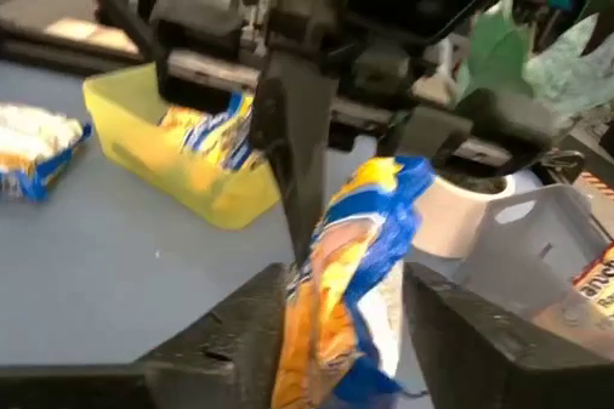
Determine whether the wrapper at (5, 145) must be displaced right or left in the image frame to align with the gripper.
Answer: right
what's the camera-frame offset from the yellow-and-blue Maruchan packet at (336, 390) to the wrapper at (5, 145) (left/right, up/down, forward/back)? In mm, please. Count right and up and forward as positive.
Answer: -244, 102, 199
